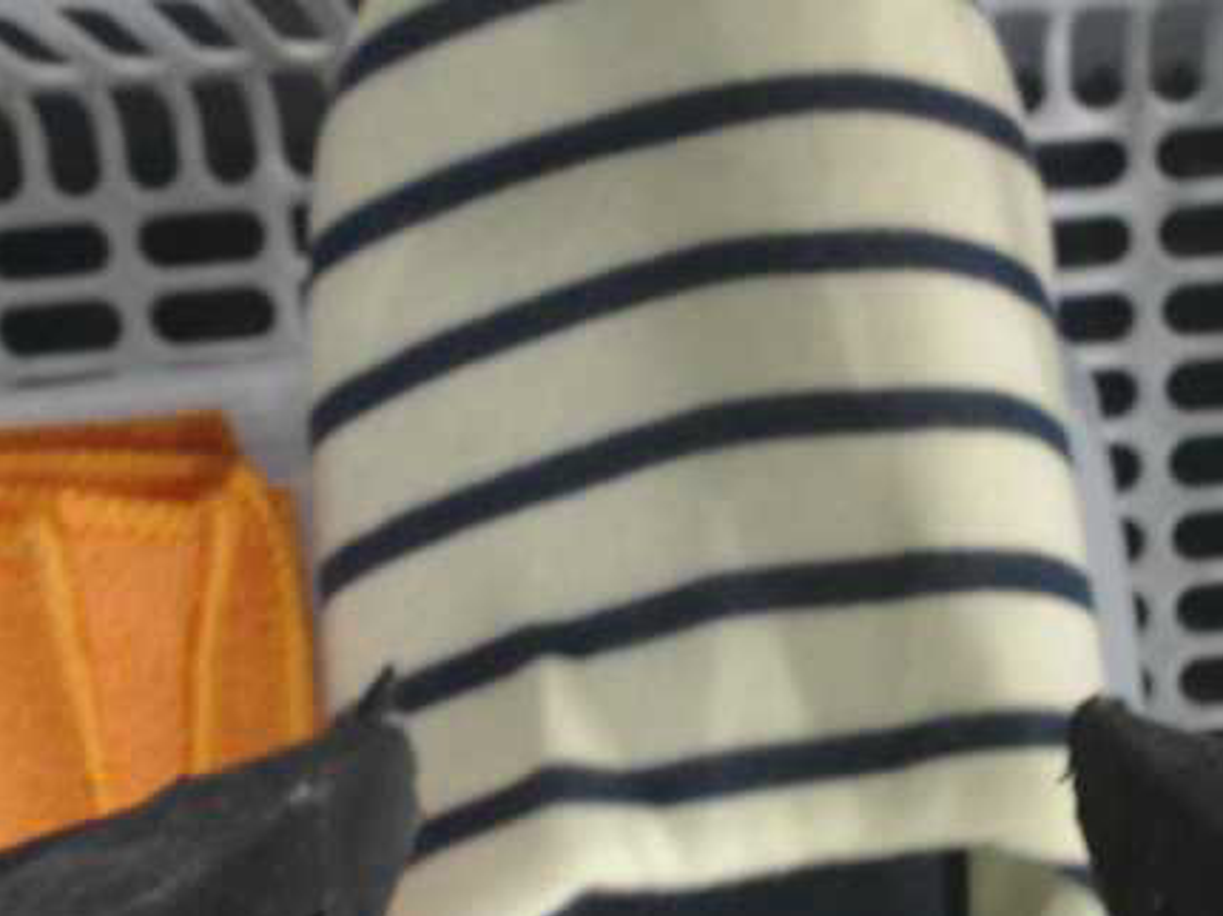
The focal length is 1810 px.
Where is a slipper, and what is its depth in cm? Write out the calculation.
Position in the image: (703, 485)
Endpoints: (326, 674), (1097, 611)
Size in pixels = √((1097 - 326)² + (674 - 611)²) = 774 px
True size ≈ 9.1 cm
Depth = focal length × true size / size in pixels = 1810 × 9.1 / 774 = 21.3 cm
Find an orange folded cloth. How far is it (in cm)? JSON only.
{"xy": [75, 655], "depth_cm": 24.3}
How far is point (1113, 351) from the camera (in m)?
0.322
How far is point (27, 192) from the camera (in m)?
0.305
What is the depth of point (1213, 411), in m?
0.329
